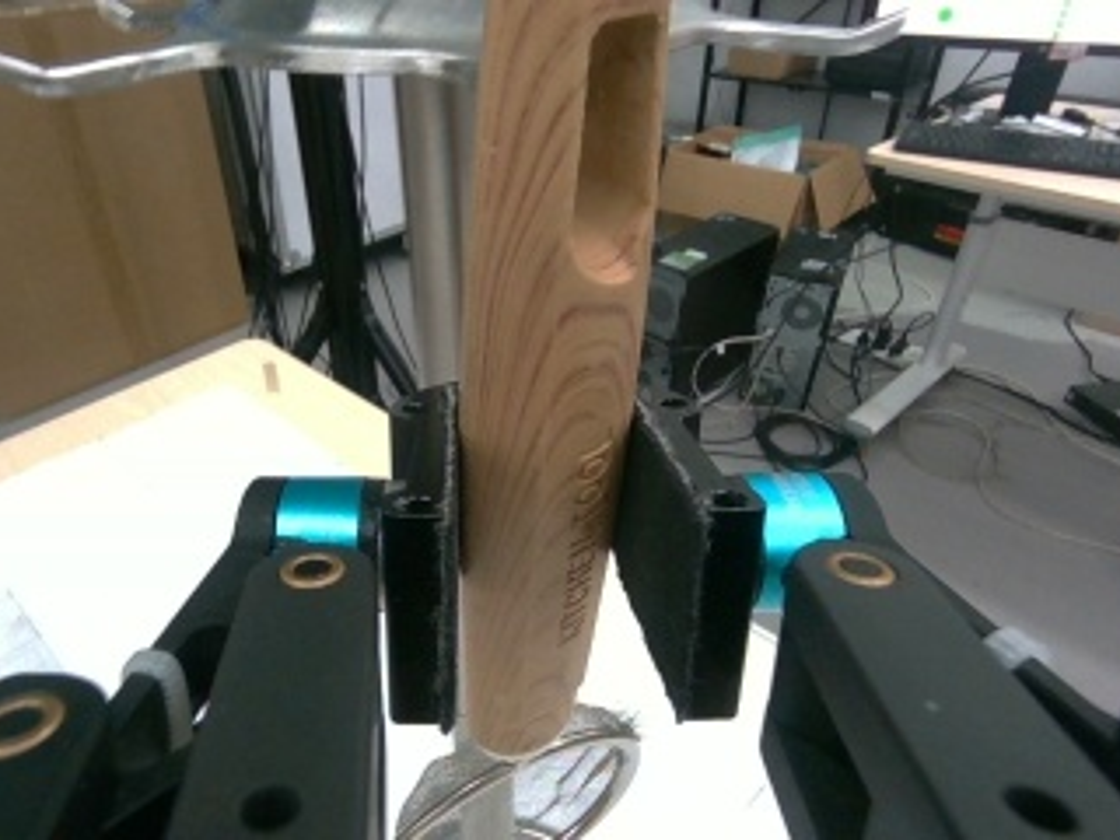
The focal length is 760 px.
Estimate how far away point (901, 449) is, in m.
1.61
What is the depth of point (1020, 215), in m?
1.55
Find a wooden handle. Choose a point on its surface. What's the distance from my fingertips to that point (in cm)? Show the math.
Where the fingertips would meet: pixel (517, 477), depth ≈ 11.2 cm
Wooden handle: pixel (575, 54), depth ≈ 7.3 cm
Ahead = object depth - fingertip depth = 7.3 - 11.2 = -3.9 cm
Right of the fingertips ≈ 0.2 cm
Down from the fingertips ≈ -4.4 cm
Straight-line distance = √(ahead² + right² + down²) = √((-3.9)² + 0.2² + (-4.4)²) = 5.9 cm
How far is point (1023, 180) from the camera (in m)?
1.18
